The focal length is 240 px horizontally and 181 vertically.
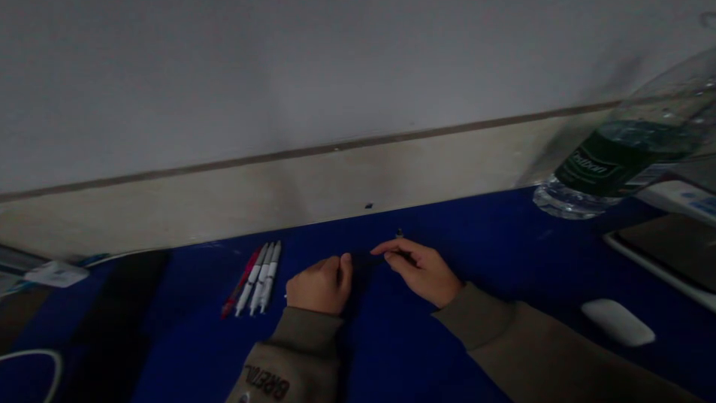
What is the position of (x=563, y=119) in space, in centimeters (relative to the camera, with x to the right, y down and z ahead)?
(30.0, -15.9, 37.4)

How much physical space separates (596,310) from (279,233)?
46.9 cm

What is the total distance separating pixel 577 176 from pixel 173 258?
67.3 cm

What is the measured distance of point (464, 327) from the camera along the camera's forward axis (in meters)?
0.263

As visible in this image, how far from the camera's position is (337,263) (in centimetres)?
32.1

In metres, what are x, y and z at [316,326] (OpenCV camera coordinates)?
(-0.047, 0.188, 0.270)

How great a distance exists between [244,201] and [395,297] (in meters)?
0.295

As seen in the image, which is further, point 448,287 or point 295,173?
point 295,173

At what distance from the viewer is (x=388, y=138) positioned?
339 mm

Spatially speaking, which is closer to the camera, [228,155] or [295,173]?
[228,155]

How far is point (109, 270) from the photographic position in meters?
0.406

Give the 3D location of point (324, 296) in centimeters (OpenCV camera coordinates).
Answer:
(-4.0, 14.8, 28.2)

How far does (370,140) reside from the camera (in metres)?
0.334

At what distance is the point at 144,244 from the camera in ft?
1.385

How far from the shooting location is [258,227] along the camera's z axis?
17.34 inches

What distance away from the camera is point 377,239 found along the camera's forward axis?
417 millimetres

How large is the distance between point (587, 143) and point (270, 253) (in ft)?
1.701

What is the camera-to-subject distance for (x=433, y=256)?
30.9cm

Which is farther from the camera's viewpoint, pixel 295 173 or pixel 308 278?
pixel 295 173

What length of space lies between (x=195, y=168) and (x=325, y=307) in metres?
0.281

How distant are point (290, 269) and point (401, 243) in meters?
0.183
